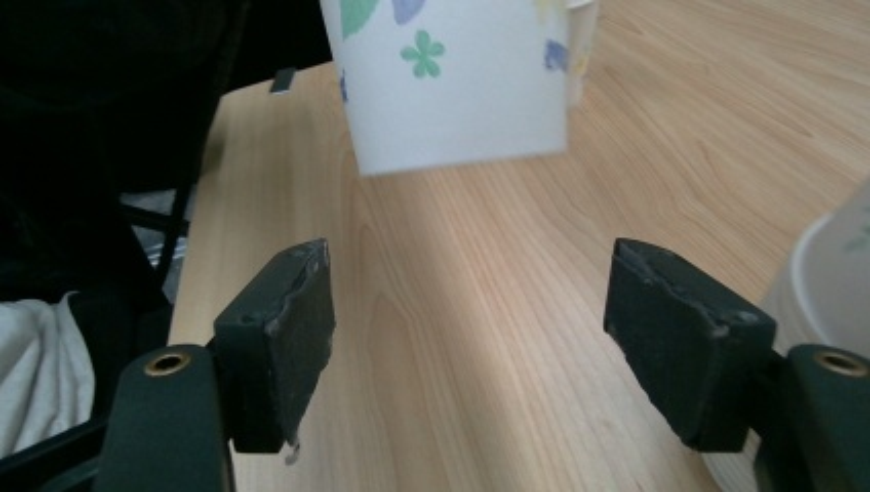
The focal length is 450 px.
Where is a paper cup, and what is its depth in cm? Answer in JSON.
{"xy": [452, 66], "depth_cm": 9.0}
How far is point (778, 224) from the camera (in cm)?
23.7
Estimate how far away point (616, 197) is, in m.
0.270
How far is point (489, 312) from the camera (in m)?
0.232
